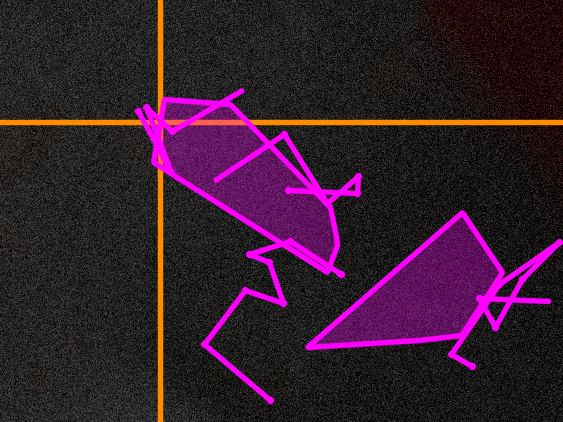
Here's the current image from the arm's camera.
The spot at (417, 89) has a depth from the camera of 0.109 m.
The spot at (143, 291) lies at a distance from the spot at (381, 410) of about 0.052 m.
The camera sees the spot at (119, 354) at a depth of 0.122 m.
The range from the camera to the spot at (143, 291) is 0.120 m.
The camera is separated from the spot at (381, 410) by 0.112 m.
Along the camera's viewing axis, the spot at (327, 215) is 0.112 m out.
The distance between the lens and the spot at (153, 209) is 0.119 m.
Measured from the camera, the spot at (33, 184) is 0.124 m away.
